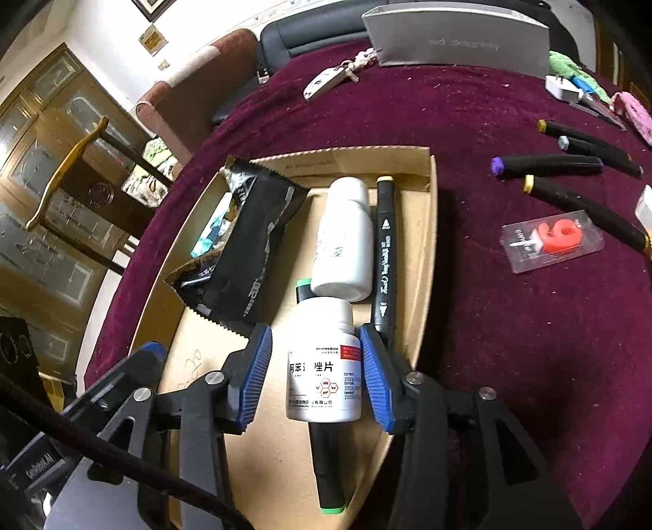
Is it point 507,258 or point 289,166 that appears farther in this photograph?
point 289,166

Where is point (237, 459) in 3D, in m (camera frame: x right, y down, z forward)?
(-0.050, 0.127, 0.125)

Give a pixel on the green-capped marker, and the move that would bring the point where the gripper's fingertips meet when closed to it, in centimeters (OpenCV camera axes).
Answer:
[330, 468], offset (0.8, 6.5, -3.1)

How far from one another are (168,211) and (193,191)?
1.83 inches

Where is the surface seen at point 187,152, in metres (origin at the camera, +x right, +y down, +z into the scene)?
(-0.640, -0.591, 1.069)

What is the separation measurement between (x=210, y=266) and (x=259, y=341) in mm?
70

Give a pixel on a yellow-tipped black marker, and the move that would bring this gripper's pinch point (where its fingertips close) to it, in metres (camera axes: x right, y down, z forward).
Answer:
(385, 253), offset (0.040, -0.045, 0.009)

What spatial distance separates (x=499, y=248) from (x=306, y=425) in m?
0.160

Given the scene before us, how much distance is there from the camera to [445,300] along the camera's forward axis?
13.0 cm

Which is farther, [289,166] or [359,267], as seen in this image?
[289,166]

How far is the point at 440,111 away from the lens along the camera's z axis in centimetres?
19.9

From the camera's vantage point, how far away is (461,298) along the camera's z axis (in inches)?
4.98

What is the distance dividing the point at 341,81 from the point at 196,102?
43.06 inches

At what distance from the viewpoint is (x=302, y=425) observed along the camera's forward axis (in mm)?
125

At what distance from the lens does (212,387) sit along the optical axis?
0.233ft

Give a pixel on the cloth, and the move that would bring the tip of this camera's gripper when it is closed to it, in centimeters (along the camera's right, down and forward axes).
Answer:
(489, 326), offset (9.7, -0.4, -1.7)

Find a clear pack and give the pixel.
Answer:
(554, 241)

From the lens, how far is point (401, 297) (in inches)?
5.46

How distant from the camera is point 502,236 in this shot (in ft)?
0.416

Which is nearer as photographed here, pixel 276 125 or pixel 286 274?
pixel 286 274

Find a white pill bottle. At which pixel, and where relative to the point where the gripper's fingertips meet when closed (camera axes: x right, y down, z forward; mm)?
(323, 362), offset (3, 3, -30)

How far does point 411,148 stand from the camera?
138 millimetres
